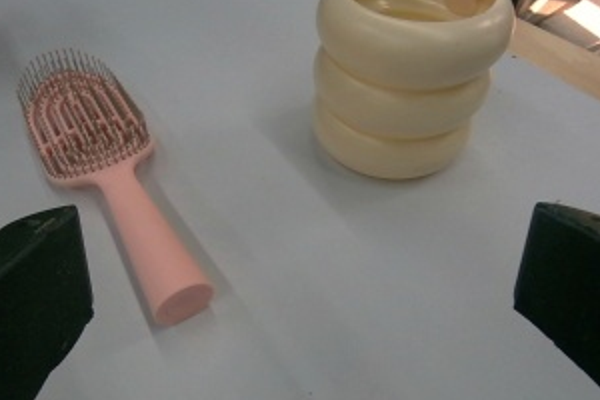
Q: Want the handle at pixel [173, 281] farther from the image centre? Push it from which side, right or left?
a: right
b: left
A: a: right
Q: To keep a napkin apart from the handle, which side of the photo, left or right, should it be placed on?
a: left
b: right
A: b: right
